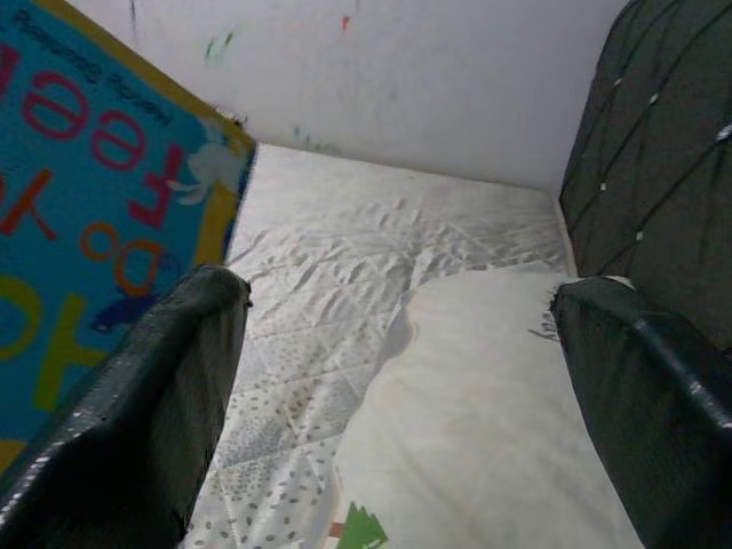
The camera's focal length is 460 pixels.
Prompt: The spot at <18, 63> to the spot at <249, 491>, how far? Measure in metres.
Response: 0.426

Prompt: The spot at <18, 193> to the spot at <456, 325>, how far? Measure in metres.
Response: 0.403

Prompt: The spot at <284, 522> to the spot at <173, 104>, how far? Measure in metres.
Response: 0.397

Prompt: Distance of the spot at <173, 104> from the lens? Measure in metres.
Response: 0.235

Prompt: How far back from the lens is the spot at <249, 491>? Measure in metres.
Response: 0.478

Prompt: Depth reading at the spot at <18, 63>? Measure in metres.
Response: 0.184

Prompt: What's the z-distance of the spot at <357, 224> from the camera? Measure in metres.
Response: 1.063

